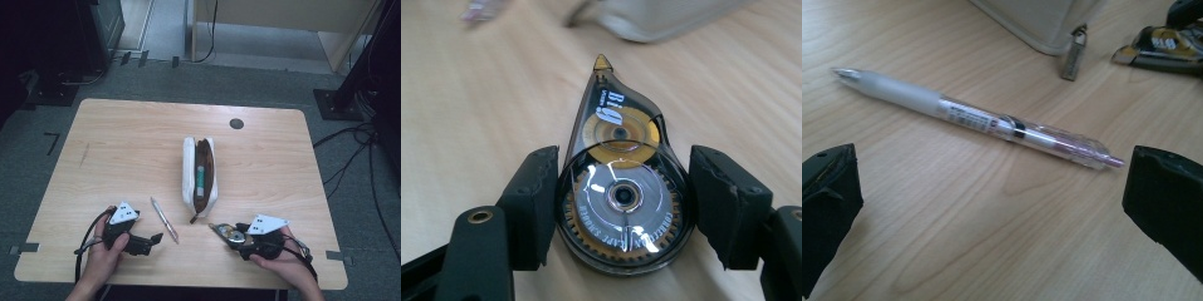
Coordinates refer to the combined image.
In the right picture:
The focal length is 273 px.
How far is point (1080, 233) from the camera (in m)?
0.120
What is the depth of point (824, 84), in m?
0.131
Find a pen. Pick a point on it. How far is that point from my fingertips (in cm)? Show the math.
Where the fingertips would meet: pixel (988, 155), depth: about 11.2 cm
Pen: pixel (974, 117), depth: about 12.7 cm
Ahead = object depth - fingertip depth = 12.7 - 11.2 = 1.5 cm
Right of the fingertips: about -0.5 cm
Down from the fingertips: about -1.8 cm
Distance = sqrt(ahead^2 + right^2 + down^2) = sqrt(1.5^2 + (-0.5)^2 + (-1.8)^2) = 2.4 cm
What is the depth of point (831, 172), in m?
0.072
